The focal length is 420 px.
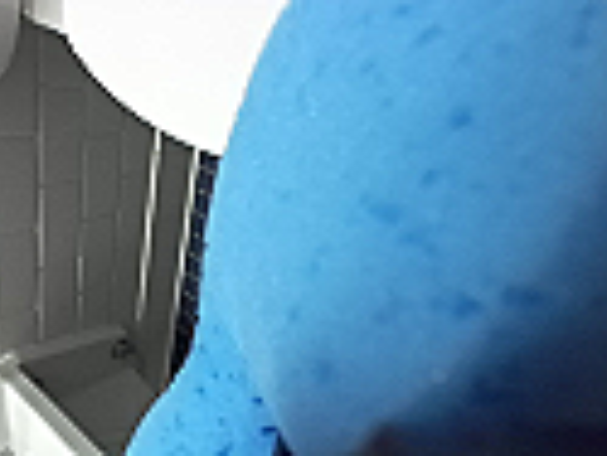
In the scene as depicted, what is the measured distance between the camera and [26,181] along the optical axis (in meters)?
0.65

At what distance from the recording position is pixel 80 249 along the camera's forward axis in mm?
780

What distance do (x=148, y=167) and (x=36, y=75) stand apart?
0.27m

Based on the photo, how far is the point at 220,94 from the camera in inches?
9.83

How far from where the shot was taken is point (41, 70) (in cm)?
61.0

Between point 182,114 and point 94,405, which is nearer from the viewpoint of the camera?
point 182,114

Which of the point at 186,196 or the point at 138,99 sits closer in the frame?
the point at 138,99

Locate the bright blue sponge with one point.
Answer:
(444, 230)

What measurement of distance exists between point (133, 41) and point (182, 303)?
2.807ft

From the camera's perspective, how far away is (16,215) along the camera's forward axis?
0.66 meters

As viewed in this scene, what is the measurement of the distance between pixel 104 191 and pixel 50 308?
0.25 metres

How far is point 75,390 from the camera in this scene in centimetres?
85.8

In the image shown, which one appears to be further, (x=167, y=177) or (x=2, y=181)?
(x=167, y=177)

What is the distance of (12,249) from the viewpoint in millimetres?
670

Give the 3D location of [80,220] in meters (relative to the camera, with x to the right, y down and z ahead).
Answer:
(-0.420, -0.014, 0.757)

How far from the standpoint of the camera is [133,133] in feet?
2.57

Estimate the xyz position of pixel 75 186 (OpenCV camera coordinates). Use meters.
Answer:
(-0.411, -0.075, 0.724)

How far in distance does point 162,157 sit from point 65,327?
0.40 metres
